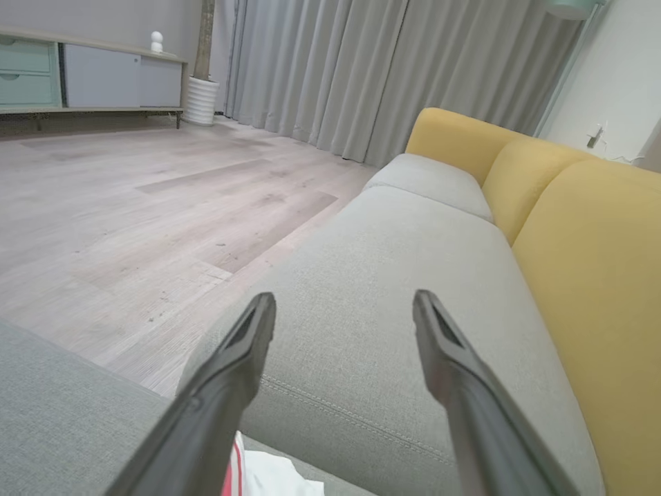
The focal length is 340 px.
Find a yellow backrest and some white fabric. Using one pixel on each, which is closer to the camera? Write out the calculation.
Yellow backrest: at (646, 251), depth: about 56.0 cm
White fabric: at (345, 62), depth: about 305.6 cm
Compare the depths: 56.0 < 305.6
Closer: yellow backrest
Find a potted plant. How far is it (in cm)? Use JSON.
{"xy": [203, 86], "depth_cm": 271.2}
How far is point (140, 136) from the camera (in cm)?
219.9
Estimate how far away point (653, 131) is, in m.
1.192
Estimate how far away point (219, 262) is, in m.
1.195
